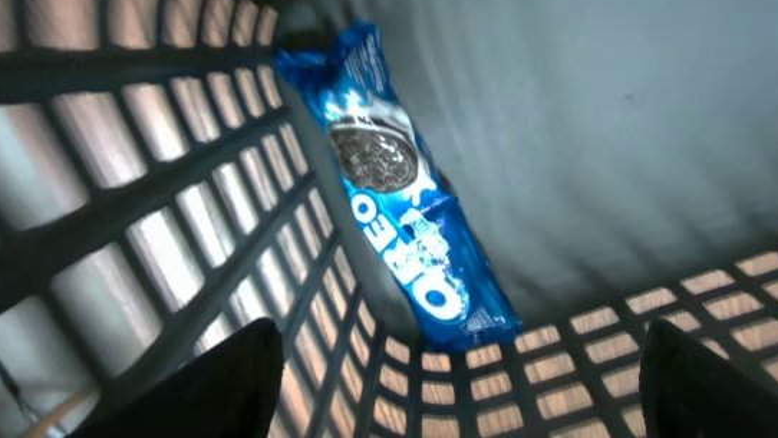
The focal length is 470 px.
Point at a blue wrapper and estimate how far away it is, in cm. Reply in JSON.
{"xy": [406, 210], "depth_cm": 23.5}
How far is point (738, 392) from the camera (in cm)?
6.5
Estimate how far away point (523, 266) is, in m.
0.28
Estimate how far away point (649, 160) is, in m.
0.27
